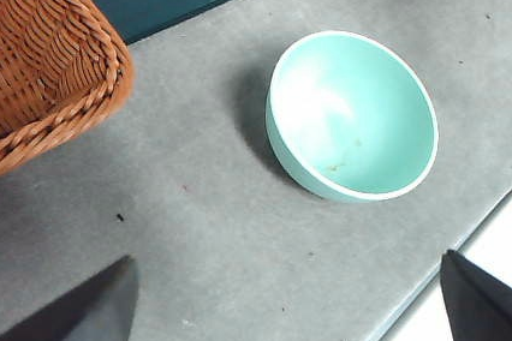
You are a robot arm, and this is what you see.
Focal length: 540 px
Question: If the gripper's fingertips can go 0.2 m, is the teal bowl at pixel (353, 117) close enough to reach in a straight line? Yes or no?
Answer: no

Question: Which horizontal direction in the frame leads the wicker basket at pixel (7, 53) to the teal bowl at pixel (353, 117)?
Answer: right

Question: Moving forward 0.1 m, would the gripper's fingertips stop short of the wicker basket at pixel (7, 53)? Yes or no?
Answer: yes

